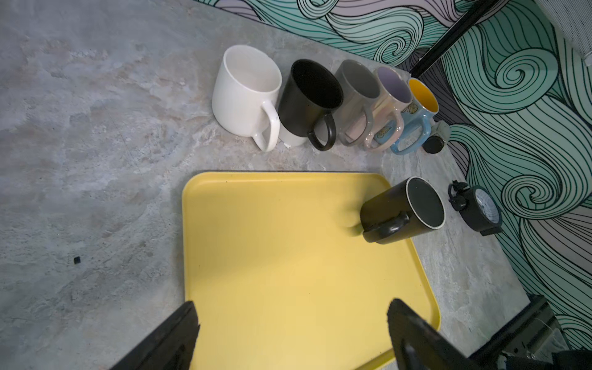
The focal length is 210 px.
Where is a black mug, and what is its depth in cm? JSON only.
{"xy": [404, 212], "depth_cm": 29.4}
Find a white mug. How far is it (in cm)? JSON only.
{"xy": [249, 75], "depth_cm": 32.1}
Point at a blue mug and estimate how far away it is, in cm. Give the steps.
Position in the image: (418, 113)
Edges: (407, 153), (426, 86)
Span in pixels = sqrt((426 - 407)^2 + (153 - 86)^2) = 70 px
Real span ≈ 14.5 cm
Distance = focal length * real span / span in pixels = 210 * 14.5 / 70 = 43.5 cm
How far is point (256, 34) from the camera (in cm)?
45.8
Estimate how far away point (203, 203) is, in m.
0.268
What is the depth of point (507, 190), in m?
0.587
